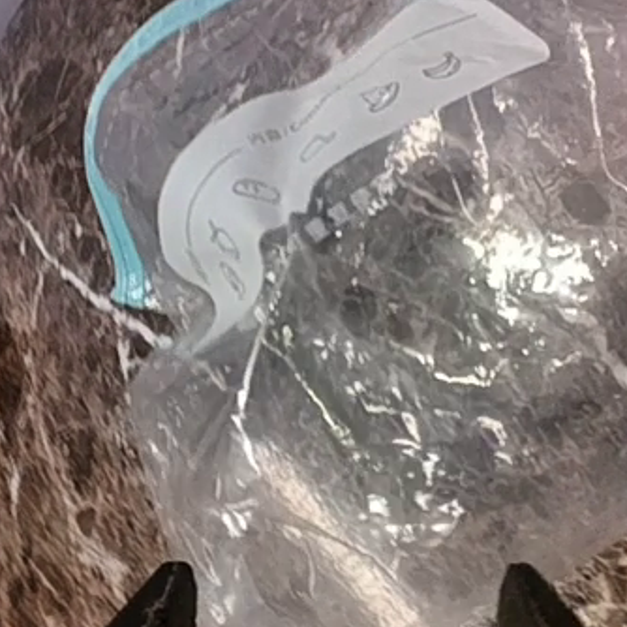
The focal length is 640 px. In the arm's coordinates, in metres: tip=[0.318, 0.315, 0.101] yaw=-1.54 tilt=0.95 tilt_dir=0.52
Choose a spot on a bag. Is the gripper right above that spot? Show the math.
Bag: pixel (498, 250)
Where the gripper would land: (526, 547)
Offset right in the picture ≈ -0.003 m
Offset up in the picture ≈ 0.089 m
Picture right, in the arm's axes = (cos(yaw), sin(yaw)) = (cos(-1.54), sin(-1.54)) = (0.031, -1.000)
Picture up, in the arm's axes = (-sin(yaw), cos(yaw)) = (1.000, 0.031)
Move = offset right × picture right + offset up × picture up = -0.003 × (0.031, -1.000) + 0.089 × (1.000, 0.031) = (0.089, 0.006) m
Goal = tip + move = (0.318, 0.315) + (0.089, 0.006) = (0.407, 0.321) m
Length of the move = √(0.089² + 0.006²) = 0.089 m
Lined up (within 0.02 m)? 0.089 ≥ 0.02, so no
